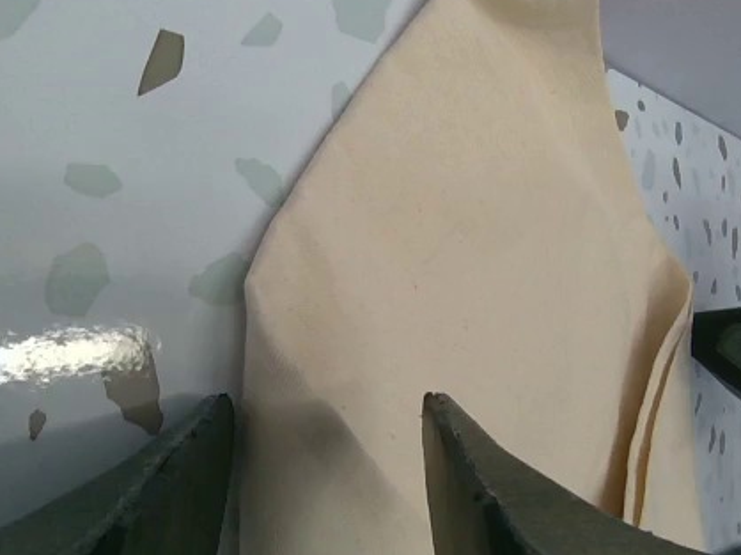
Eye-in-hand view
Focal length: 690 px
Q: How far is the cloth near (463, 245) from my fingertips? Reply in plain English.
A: Distance from the claw tips to the cloth near (463, 245) is estimated at 0.093 meters.
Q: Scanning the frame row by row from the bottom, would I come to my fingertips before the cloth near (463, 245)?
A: Yes.
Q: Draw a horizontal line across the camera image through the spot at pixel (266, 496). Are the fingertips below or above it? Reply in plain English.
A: The fingertips appear above the spot at pixel (266, 496) in the camera image.
